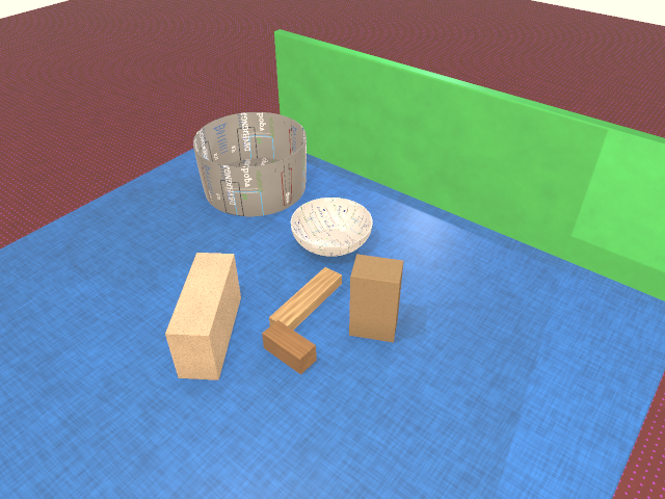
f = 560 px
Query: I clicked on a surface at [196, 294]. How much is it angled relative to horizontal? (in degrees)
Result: 0
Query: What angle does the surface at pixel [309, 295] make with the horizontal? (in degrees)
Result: 1
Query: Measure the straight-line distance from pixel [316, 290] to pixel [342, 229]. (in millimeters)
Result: 179
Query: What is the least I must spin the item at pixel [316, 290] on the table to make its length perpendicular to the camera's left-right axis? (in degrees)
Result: 37
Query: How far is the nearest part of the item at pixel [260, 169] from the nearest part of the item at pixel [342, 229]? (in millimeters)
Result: 62
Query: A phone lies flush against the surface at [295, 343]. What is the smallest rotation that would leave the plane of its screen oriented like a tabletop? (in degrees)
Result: 0
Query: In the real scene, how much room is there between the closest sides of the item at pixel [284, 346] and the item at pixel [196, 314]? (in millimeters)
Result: 53
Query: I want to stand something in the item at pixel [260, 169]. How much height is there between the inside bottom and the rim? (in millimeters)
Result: 104
